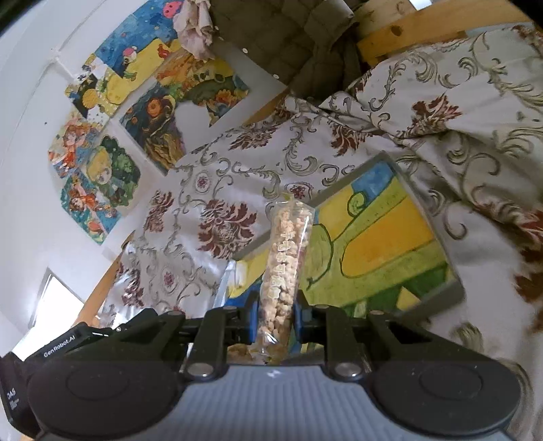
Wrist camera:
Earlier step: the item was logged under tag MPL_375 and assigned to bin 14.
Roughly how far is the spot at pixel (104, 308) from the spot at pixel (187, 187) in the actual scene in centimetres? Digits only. 48.5
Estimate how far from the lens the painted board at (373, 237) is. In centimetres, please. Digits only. 28.9
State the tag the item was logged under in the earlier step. The item was logged under tag MPL_375.
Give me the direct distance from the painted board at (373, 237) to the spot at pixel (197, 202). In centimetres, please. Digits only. 49.3
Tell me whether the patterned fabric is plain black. No, it's white with a floral pattern.
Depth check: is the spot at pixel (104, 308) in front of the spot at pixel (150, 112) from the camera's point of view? yes
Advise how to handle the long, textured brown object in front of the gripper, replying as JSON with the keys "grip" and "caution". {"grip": "close the fingers gently around its middle", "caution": "avoid squeezing hard, as its surface may be crushed or damaged"}
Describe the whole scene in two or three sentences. A dark gripper is in the foreground, with a long, textured brown object upright in front of it. Behind it, a blue, yellow and green panel with a pale rim rests on white fabric with a brown floral pattern. Colourful pictures cover part of the pale wall, and the view looks tilted.
